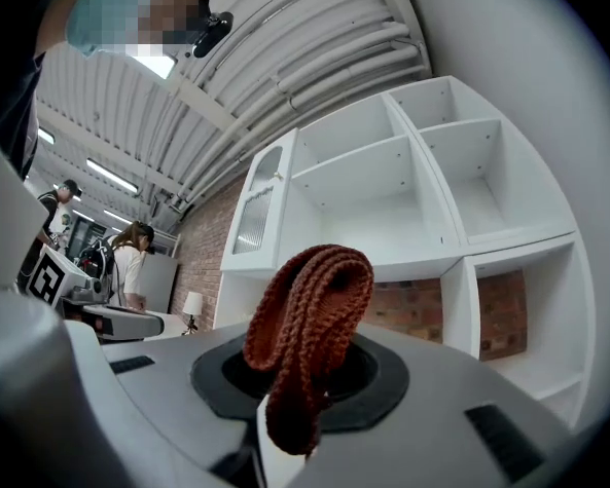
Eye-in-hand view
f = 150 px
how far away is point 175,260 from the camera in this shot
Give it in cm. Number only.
200.5

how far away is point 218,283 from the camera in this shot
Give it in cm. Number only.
117.5

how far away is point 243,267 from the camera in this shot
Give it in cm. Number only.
47.6

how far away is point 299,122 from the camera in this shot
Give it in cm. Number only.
113.3

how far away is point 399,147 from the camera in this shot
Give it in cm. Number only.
35.3

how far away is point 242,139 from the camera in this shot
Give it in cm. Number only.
127.1

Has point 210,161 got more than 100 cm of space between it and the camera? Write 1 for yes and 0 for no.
1

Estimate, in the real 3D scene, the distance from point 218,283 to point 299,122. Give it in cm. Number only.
153.4

